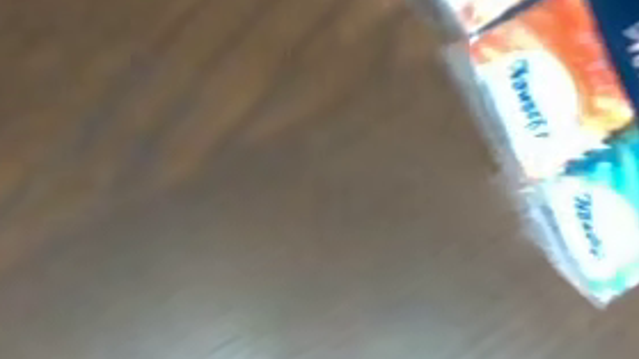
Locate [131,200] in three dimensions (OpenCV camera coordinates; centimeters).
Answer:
(-7.3, 0.8, 30.8)

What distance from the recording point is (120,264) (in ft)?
1.026

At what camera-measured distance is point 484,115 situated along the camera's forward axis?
28.7cm

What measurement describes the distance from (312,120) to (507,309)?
115 mm

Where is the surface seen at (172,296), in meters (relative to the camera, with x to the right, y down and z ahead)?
(-0.058, 0.048, 0.314)

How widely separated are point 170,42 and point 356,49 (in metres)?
0.071

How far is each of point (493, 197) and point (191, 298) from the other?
5.16 inches

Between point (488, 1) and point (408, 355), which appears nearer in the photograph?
point (488, 1)

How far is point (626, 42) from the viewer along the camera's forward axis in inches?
9.10

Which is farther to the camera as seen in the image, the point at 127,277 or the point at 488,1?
the point at 127,277

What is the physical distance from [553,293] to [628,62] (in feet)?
0.382

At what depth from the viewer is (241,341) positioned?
31.7cm

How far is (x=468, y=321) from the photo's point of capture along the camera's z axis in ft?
1.024

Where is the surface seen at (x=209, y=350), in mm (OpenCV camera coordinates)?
(-45, 72, 318)

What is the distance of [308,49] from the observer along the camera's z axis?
295 mm

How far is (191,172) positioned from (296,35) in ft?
0.225

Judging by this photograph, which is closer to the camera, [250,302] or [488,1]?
[488,1]

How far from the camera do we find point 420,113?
298 mm

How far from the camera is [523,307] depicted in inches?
12.21

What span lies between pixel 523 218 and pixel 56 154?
0.618ft

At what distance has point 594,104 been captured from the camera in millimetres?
236
